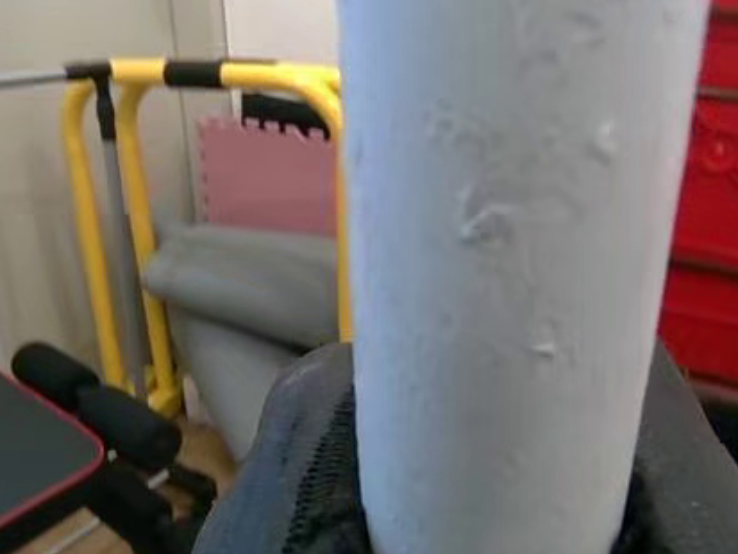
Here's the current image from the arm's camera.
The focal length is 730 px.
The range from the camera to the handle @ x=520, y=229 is 2.3 in.
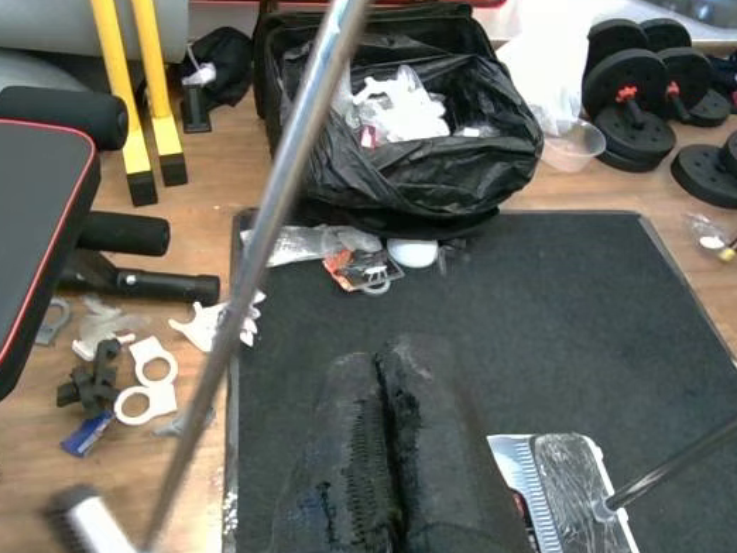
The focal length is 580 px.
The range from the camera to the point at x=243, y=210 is 43.4 in.
